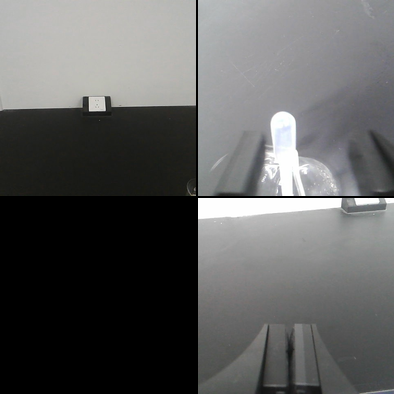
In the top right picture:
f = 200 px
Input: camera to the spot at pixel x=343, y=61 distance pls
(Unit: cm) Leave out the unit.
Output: 25.3
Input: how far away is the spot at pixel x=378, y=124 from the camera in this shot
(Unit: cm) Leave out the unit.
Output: 21.7
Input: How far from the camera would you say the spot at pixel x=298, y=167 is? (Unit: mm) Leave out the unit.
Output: 223
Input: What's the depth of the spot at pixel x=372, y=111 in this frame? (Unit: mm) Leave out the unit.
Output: 224
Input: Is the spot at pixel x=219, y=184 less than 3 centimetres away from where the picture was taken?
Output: No
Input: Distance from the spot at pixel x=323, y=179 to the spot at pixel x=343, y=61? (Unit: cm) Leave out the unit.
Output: 14.1
